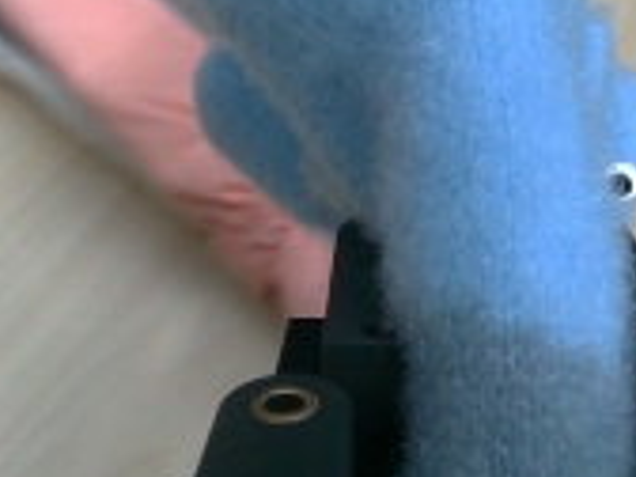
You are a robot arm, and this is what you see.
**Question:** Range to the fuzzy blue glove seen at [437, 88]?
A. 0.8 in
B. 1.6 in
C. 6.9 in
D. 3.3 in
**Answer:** D

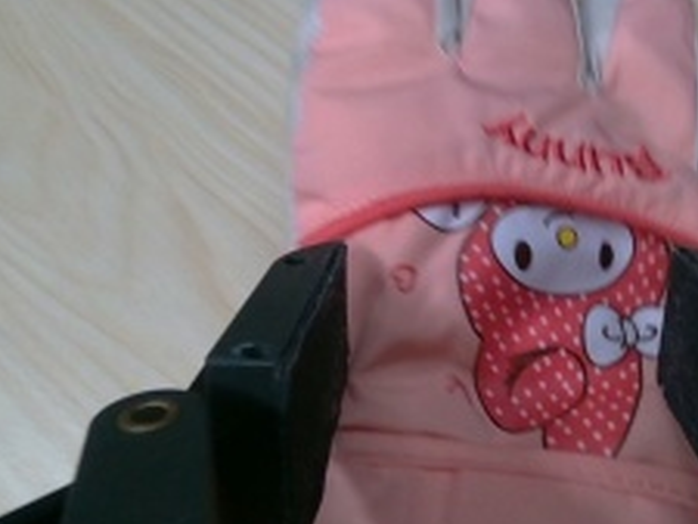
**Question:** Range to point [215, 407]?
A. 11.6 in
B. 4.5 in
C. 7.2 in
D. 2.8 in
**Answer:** D

